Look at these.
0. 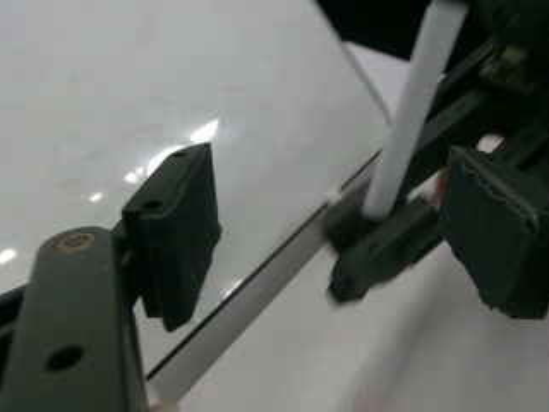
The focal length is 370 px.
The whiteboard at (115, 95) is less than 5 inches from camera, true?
No

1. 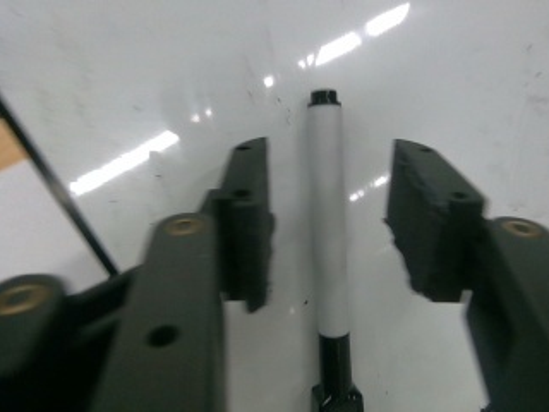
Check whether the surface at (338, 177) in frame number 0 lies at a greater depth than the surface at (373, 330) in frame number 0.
Yes

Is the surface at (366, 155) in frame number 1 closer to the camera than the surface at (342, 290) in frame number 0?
Yes

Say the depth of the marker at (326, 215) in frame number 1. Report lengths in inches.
Roughly 4 inches

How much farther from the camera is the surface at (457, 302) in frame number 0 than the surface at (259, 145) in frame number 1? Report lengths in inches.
5 inches

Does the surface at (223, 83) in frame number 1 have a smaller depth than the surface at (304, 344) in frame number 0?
Yes

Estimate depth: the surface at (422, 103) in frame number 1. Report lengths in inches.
Roughly 5 inches

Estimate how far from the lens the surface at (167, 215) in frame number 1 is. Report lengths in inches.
Roughly 4 inches

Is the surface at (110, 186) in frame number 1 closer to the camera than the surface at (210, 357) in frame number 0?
Yes

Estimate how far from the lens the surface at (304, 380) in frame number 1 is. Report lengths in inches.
Roughly 5 inches

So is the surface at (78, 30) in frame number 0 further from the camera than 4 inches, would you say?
Yes

